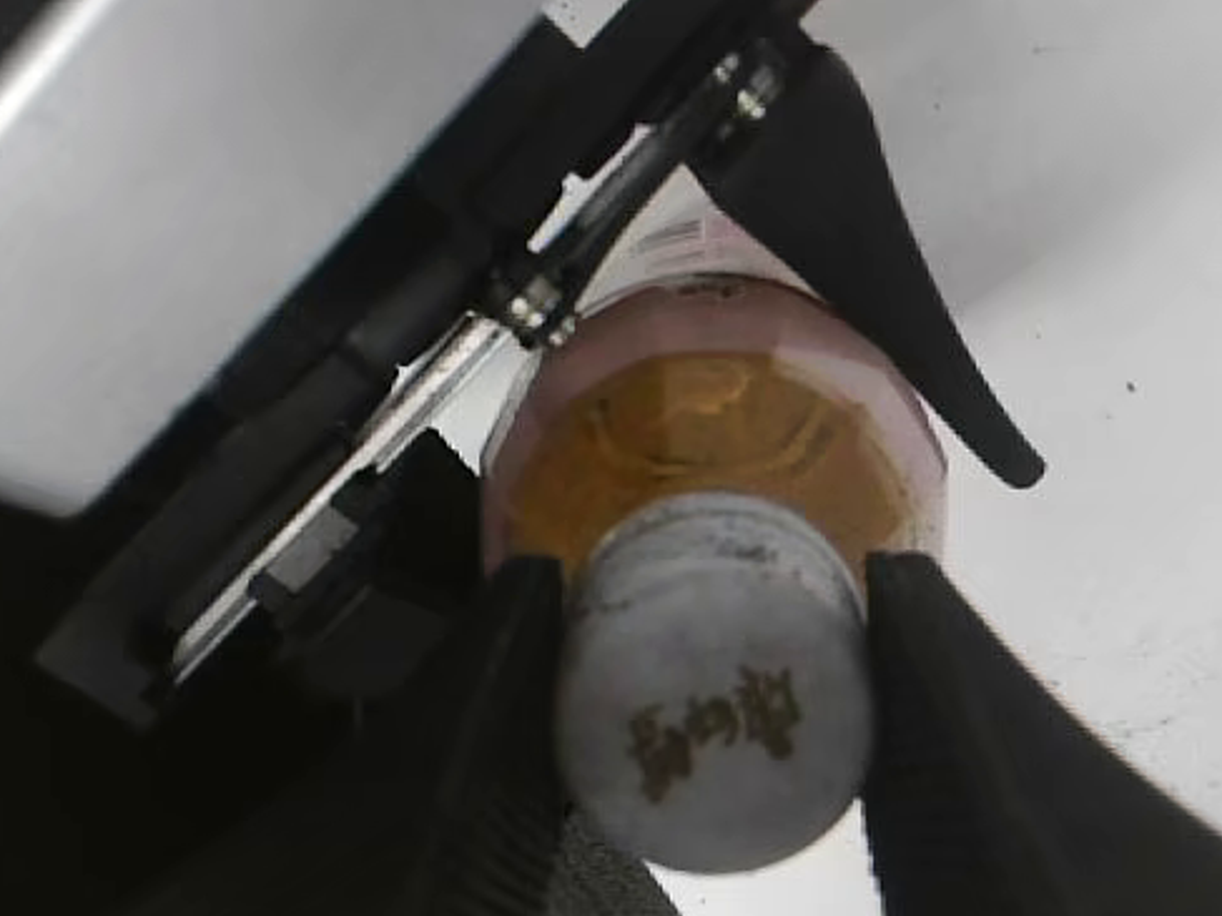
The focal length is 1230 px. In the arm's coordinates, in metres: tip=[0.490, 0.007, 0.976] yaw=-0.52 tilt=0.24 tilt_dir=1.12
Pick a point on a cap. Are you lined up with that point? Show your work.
Cap: pixel (718, 711)
Where the gripper would land: (719, 651)
Error right in the image ≈ 0.000 m
Error up in the image ≈ 0.002 m
Image right, in the arm's axes = (cos(yaw), sin(yaw)) = (cos(-0.52), sin(-0.52)) = (0.868, -0.497)
Image up, in the arm's axes = (-sin(yaw), cos(yaw)) = (0.497, 0.868)
Move = error right * image right + error up * image up = 0.000 * (0.868, -0.497) + 0.002 * (0.497, 0.868) = (0.001, 0.002) m
Goal = tip + move = (0.490, 0.007) + (0.001, 0.002) = (0.491, 0.009) m
Distance to move = sqrt(0.001^2 + 0.002^2) = 0.002 m
Lined up (within 0.02 m)? 0.002 < 0.02, so yes
